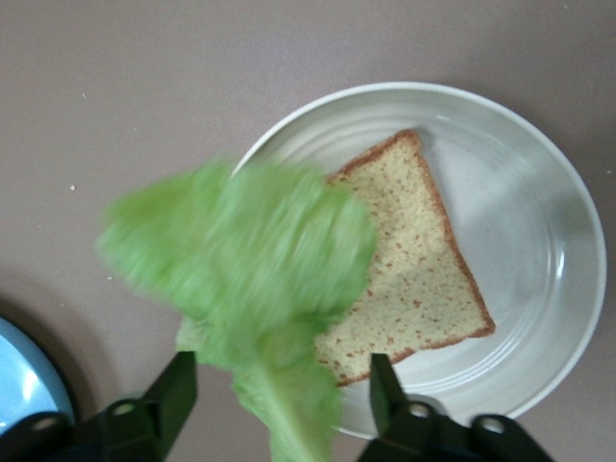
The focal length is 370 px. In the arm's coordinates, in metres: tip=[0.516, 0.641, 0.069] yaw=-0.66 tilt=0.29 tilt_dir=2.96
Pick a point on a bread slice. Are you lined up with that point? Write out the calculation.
Bread slice: at (422, 302)
Spot straight below the gripper: (295, 350)
Offset right in the picture ≈ 0.058 m
Offset up in the picture ≈ 0.015 m
Picture right, in the arm's axes = (cos(yaw), sin(yaw)) = (cos(-0.66), sin(-0.66)) = (0.790, -0.613)
Picture up, in the arm's axes = (-sin(yaw), cos(yaw)) = (0.613, 0.790)
Move = offset right · picture right + offset up · picture up = 0.058 · (0.790, -0.613) + 0.015 · (0.613, 0.790) = (0.055, -0.024) m
Target = tip + move = (0.516, 0.641) + (0.055, -0.024) = (0.571, 0.617) m
Length of the move = √(0.055² + (-0.024)²) = 0.060 m
Lined up (within 0.02 m)? 0.060 ≥ 0.02, so no
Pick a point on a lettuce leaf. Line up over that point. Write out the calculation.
Lettuce leaf: at (260, 252)
Spot straight below the gripper: (295, 350)
Offset right in the picture ≈ -0.015 m
Offset up in the picture ≈ 0.048 m
Picture right, in the arm's axes = (cos(yaw), sin(yaw)) = (cos(-0.66), sin(-0.66)) = (0.790, -0.613)
Picture up, in the arm's axes = (-sin(yaw), cos(yaw)) = (0.613, 0.790)
Move = offset right · picture right + offset up · picture up = -0.015 · (0.790, -0.613) + 0.048 · (0.613, 0.790) = (0.018, 0.047) m
Target = tip + move = (0.516, 0.641) + (0.018, 0.047) = (0.534, 0.688) m
Length of the move = √(0.018² + 0.047²) = 0.050 m
Lined up before moving (within 0.02 m)? 0.050 ≥ 0.02, so no
